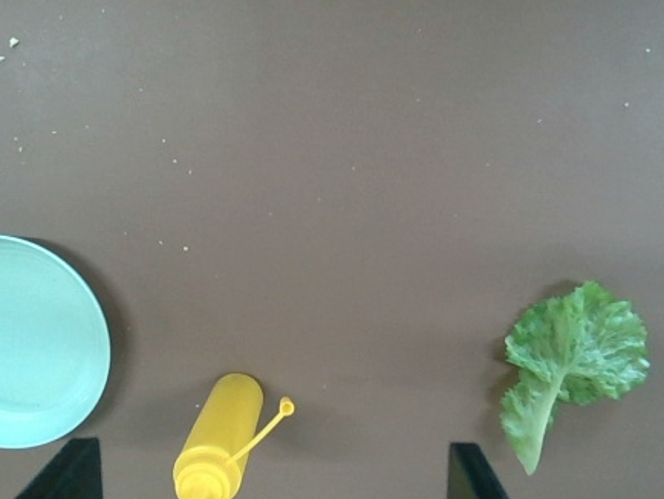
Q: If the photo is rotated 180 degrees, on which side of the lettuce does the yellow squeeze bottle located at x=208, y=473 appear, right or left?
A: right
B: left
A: A
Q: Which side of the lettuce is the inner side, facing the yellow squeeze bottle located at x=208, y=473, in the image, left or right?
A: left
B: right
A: A
